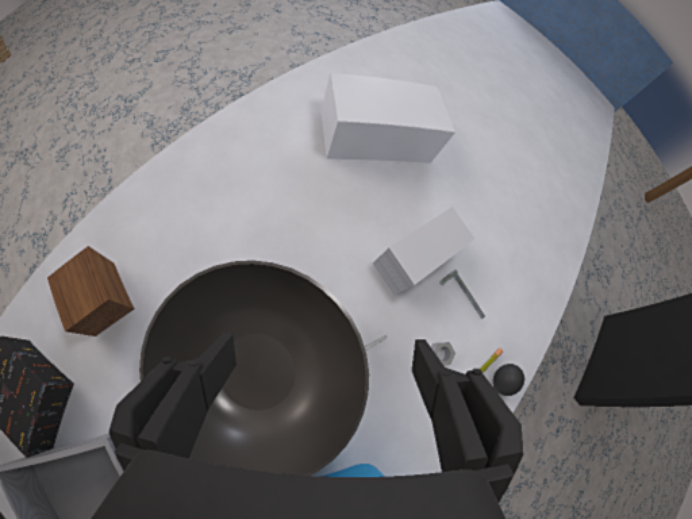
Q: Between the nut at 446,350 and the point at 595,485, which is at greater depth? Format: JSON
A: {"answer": "point at 595,485"}
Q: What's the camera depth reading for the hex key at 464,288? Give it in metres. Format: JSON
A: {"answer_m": 0.358}
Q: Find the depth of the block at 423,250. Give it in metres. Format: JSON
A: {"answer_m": 0.305}
